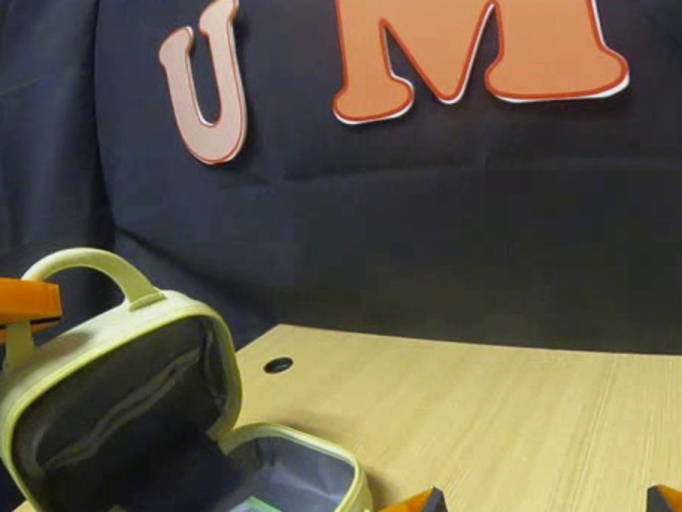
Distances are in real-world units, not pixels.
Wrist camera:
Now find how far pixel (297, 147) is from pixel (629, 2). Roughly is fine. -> 480 millimetres
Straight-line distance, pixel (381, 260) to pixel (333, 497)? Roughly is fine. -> 377 millimetres
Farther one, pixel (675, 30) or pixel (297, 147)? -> Pixel (297, 147)
